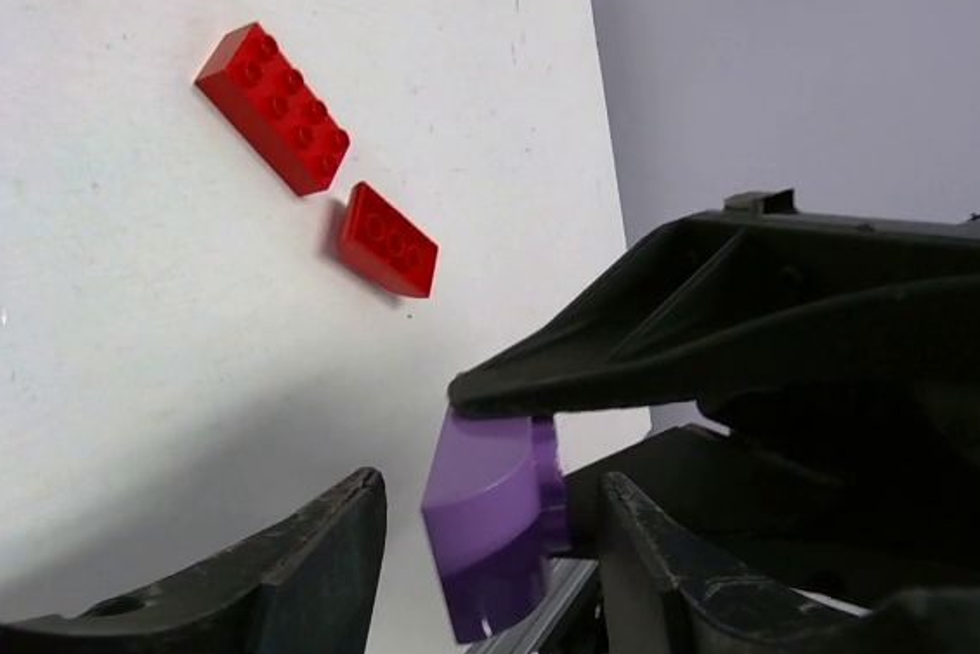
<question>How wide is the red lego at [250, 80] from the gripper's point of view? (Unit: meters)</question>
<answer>about 0.034 meters</answer>
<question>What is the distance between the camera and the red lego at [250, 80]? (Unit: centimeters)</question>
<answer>about 26.6 centimeters</answer>
